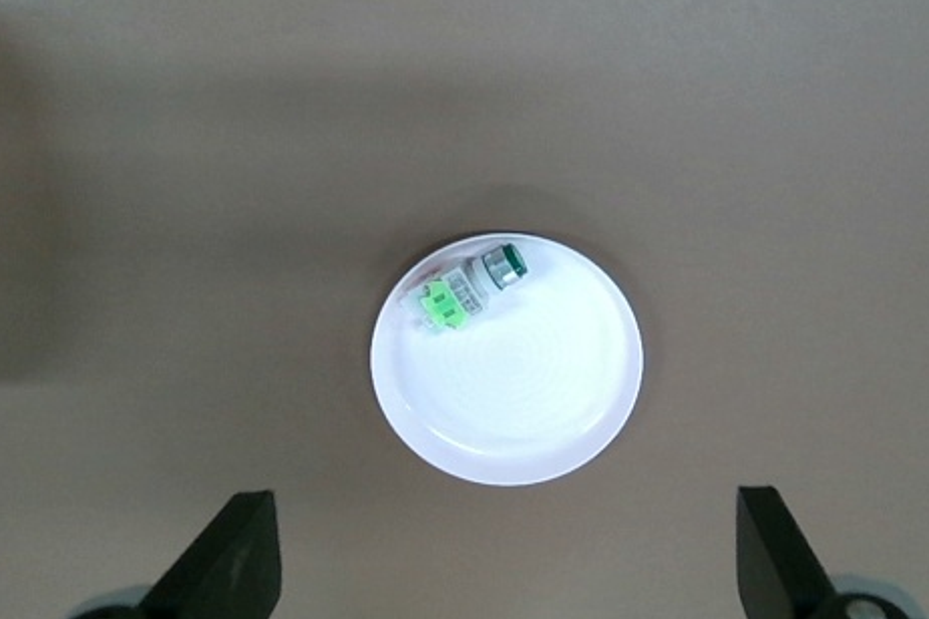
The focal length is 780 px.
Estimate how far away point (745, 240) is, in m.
0.53
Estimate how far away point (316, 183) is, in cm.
51.4
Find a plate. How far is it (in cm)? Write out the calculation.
Position in the image: (517, 408)
Opposite edges: (414, 267), (600, 453)
Size in pixels = sqrt((600 - 414)**2 + (453 - 267)**2) = 263 px
True size ~ 18.5 cm
Distance = focal length * true size / size in pixels = 780 * 18.5 / 263 = 54.9 cm
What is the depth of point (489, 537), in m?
0.58
